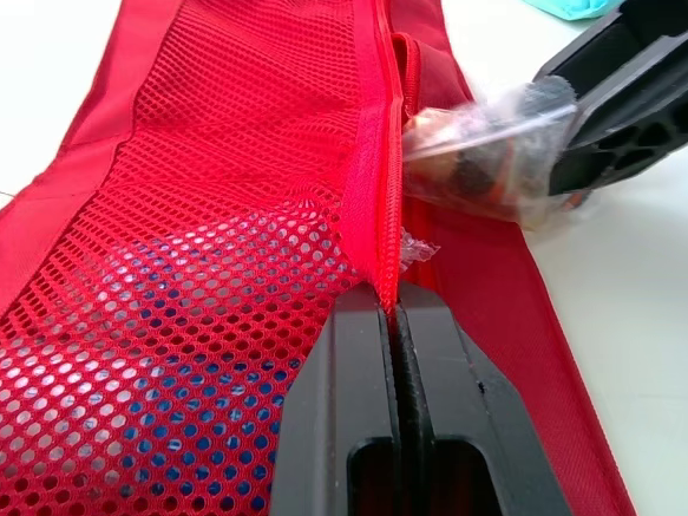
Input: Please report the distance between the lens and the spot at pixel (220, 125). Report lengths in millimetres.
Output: 169
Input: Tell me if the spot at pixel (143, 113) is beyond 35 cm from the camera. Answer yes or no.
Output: no
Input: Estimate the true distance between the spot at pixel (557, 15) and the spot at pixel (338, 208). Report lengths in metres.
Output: 0.210
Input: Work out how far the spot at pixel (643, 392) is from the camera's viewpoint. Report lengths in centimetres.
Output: 12.3
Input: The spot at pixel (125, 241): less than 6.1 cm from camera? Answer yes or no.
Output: no
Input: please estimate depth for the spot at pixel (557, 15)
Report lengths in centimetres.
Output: 25.2
